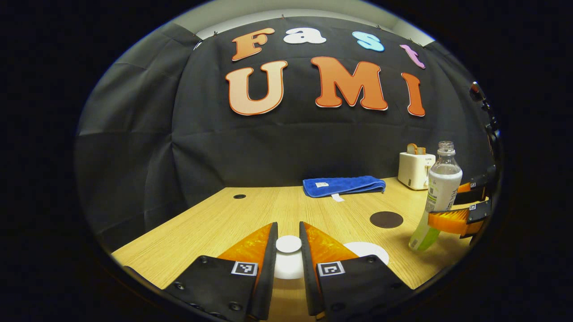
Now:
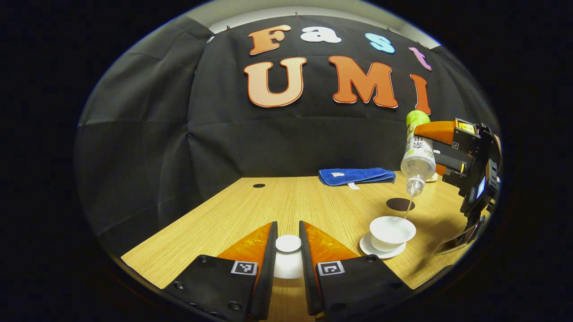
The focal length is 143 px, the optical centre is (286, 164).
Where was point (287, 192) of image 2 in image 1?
[265, 204]
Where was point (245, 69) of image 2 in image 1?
[226, 76]
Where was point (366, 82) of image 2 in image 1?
[352, 83]
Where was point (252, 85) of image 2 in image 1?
[233, 92]
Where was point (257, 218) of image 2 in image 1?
[227, 232]
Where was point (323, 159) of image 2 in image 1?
[307, 168]
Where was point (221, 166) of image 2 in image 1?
[205, 176]
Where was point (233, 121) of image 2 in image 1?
[215, 131]
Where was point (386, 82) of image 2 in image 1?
[374, 82]
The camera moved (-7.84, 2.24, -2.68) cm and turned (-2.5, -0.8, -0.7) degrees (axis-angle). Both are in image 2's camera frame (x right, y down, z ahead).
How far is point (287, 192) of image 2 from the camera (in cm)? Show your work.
In image 1: (265, 204)
Lens distortion: too large to triangulate
Depth by eye ~ 55.4 cm
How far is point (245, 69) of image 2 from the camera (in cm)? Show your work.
In image 1: (226, 76)
Lens distortion: too large to triangulate
Depth by eye ~ 57.1 cm
